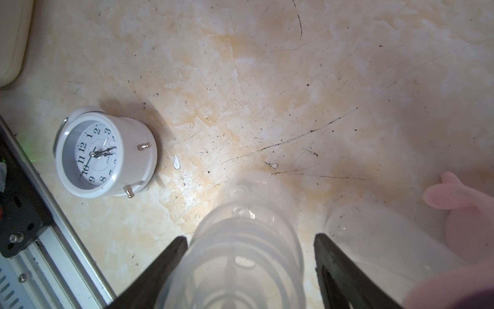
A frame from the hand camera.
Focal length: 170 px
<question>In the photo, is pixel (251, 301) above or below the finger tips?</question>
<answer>Below</answer>
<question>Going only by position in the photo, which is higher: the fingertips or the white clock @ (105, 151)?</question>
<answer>The white clock @ (105, 151)</answer>
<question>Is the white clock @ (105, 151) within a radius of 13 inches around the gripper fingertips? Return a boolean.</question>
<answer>True</answer>
